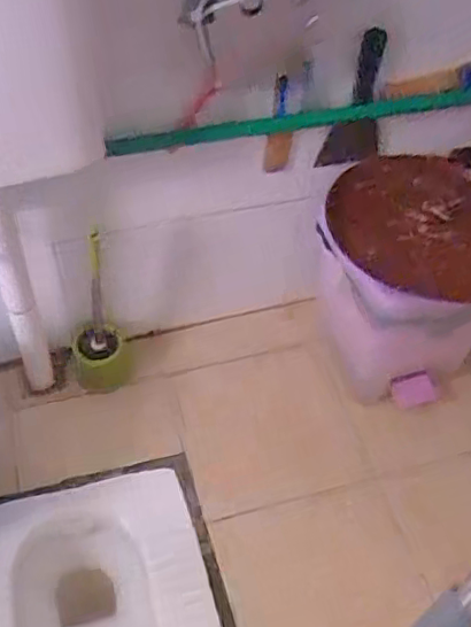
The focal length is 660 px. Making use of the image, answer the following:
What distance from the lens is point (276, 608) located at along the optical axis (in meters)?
1.069

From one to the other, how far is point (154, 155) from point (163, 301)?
0.379 m

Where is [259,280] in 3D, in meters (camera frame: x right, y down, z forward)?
(0.044, -0.070, 1.407)

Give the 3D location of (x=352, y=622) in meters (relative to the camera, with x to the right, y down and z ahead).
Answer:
(0.170, 0.466, 1.047)

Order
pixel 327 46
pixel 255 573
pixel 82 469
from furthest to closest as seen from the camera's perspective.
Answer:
pixel 82 469 → pixel 255 573 → pixel 327 46

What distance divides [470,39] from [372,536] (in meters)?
0.821

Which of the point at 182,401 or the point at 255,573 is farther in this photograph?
the point at 182,401

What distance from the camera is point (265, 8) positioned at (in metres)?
0.879

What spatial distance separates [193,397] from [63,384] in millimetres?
271

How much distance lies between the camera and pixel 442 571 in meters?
1.083

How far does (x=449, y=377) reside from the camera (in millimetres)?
1334

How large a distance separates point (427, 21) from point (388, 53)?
2.78 inches

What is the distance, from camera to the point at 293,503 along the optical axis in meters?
1.194

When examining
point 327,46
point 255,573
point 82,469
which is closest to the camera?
point 327,46

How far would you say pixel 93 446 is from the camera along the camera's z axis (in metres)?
1.426

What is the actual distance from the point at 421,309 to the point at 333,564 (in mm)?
432

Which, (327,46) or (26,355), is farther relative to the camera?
(26,355)

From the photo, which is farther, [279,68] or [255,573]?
[255,573]

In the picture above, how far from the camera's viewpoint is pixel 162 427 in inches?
57.55

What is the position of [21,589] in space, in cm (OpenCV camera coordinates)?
(-37.3, 47.6, 112.8)

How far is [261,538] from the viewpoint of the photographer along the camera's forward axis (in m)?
1.145

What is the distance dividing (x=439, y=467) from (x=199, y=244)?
0.587 m

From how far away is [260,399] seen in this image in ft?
4.484
